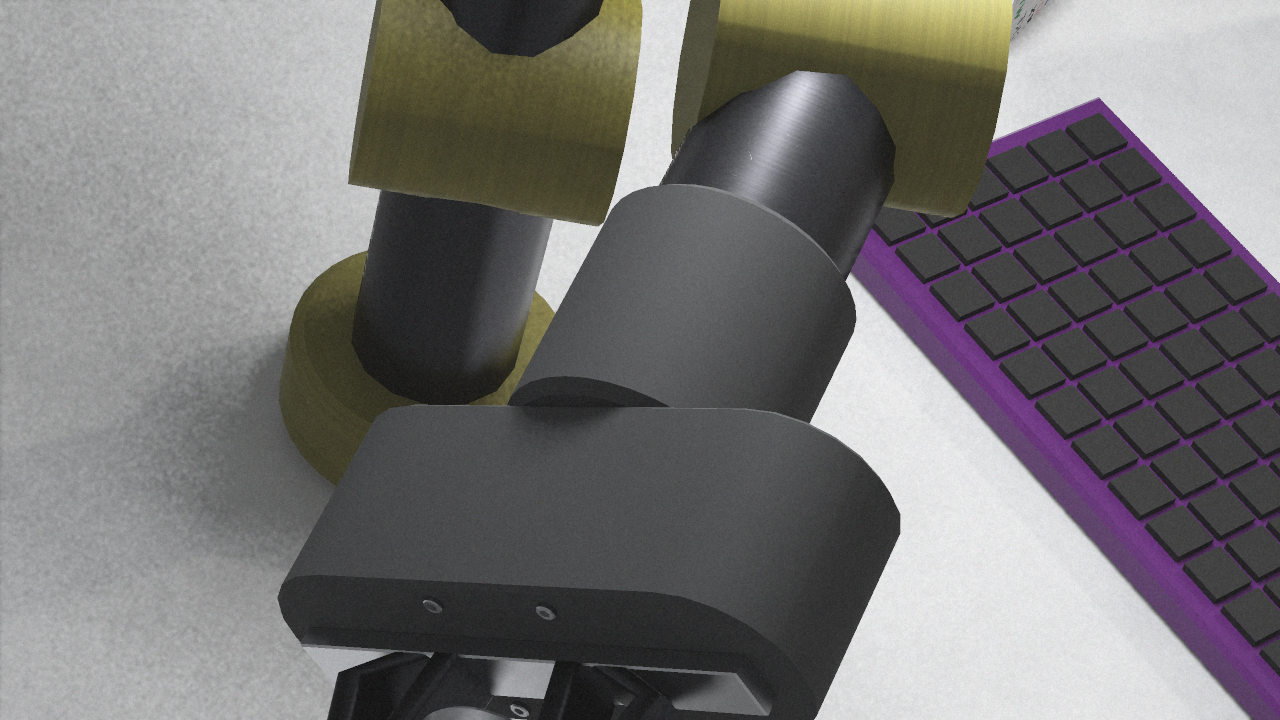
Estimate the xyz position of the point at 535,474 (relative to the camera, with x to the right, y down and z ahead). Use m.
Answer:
(-0.024, 0.027, 0.856)

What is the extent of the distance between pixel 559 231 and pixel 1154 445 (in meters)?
0.212

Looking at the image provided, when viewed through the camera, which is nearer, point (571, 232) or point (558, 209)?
point (558, 209)

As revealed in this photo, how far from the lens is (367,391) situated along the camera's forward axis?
1133 millimetres

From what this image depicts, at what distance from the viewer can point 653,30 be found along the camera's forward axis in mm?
1318

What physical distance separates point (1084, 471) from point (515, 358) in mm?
195

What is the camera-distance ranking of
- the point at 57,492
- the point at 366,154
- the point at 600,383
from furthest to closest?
the point at 57,492, the point at 366,154, the point at 600,383

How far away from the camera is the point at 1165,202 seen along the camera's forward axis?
1287 mm

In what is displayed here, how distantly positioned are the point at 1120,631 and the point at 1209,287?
148 mm

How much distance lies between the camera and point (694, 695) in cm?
82.4

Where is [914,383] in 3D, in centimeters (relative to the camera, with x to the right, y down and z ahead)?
(9.2, 0.8, 123.0)

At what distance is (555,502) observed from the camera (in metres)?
0.846

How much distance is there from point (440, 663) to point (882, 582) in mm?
337

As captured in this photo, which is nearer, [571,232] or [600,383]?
[600,383]

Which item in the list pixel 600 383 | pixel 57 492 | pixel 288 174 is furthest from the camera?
pixel 288 174

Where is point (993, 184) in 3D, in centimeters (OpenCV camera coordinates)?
(12.3, -6.1, 127.6)

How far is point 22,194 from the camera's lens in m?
1.206

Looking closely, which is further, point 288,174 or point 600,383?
point 288,174

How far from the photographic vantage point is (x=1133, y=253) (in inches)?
49.89

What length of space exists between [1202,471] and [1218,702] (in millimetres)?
83

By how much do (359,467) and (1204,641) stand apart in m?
0.375

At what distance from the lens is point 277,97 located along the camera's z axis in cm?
125.9

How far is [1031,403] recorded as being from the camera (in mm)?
1215
